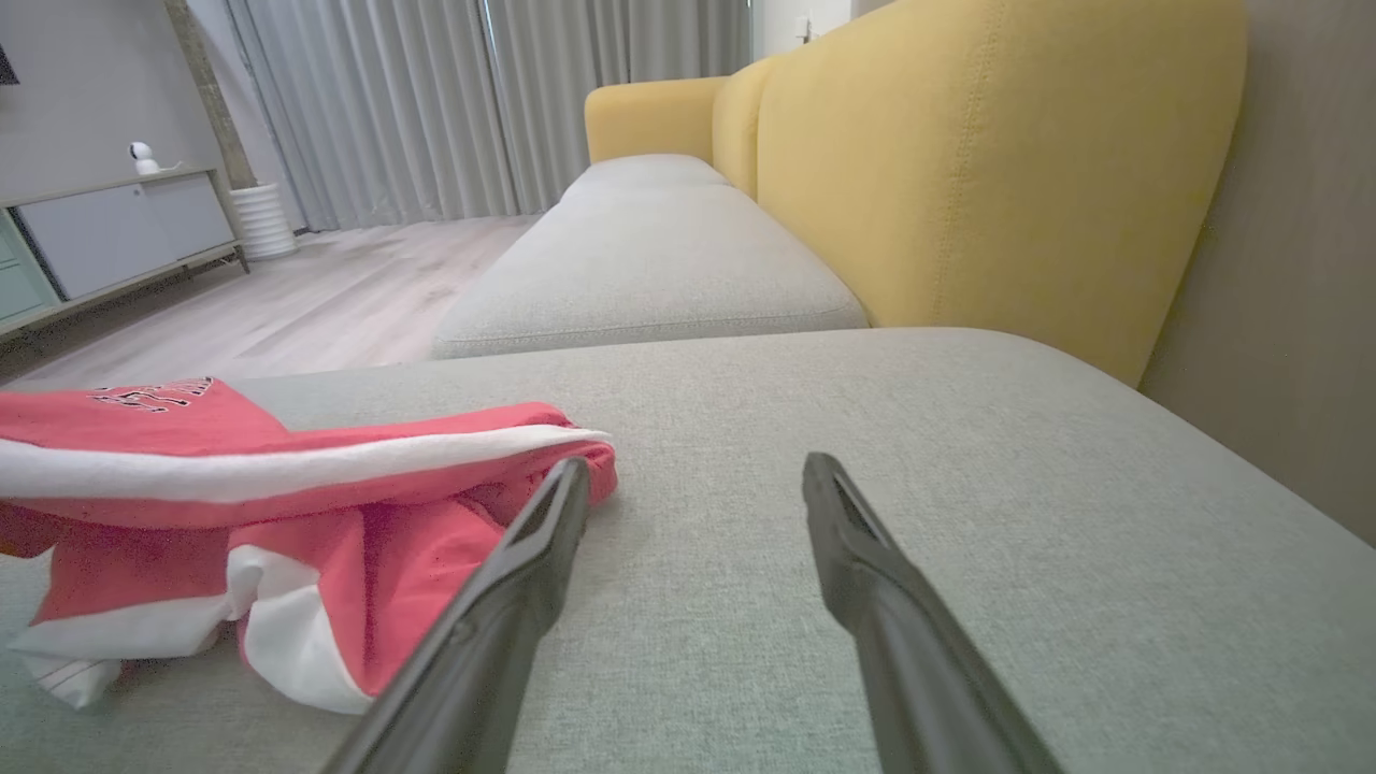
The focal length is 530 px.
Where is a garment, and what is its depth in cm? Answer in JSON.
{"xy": [212, 517], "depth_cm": 17.4}
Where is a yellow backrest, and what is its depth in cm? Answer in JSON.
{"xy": [995, 132], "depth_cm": 48.4}
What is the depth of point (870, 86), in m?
0.66
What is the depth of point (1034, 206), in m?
0.51
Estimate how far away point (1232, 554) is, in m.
0.22
